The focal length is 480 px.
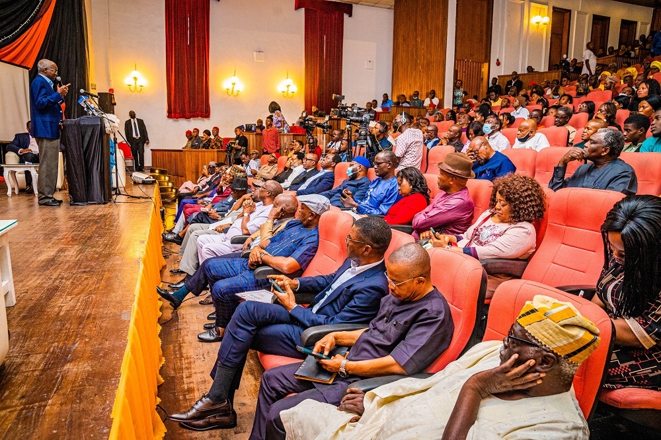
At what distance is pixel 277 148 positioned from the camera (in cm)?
938

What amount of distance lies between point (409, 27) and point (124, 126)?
24.1 feet

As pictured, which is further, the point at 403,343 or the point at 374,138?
the point at 374,138

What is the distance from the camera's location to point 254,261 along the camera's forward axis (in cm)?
292

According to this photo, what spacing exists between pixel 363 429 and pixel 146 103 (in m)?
11.0

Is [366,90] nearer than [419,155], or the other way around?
[419,155]

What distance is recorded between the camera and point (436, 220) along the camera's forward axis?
291cm

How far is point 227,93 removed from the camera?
11688mm

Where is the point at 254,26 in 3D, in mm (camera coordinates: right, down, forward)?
(-1852, -4731, 11672)

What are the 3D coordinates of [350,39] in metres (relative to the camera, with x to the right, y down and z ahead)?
(0.53, -4.73, 12.49)

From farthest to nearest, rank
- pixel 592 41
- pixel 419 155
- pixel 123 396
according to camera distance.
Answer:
pixel 592 41 → pixel 419 155 → pixel 123 396

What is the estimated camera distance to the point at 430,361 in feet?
5.24

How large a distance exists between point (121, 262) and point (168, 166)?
26.2 ft

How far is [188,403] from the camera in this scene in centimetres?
224

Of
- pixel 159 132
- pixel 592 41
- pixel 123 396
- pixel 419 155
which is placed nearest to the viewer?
pixel 123 396

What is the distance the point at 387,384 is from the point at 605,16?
15121mm

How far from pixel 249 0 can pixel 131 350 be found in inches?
452

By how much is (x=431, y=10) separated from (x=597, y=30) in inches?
212

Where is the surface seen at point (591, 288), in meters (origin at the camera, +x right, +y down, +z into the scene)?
(1.02, 0.27, 1.86)

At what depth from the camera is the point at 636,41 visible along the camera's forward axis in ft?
39.0

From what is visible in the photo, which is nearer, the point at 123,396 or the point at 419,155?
the point at 123,396

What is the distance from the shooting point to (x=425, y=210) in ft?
9.97

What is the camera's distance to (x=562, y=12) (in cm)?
1269
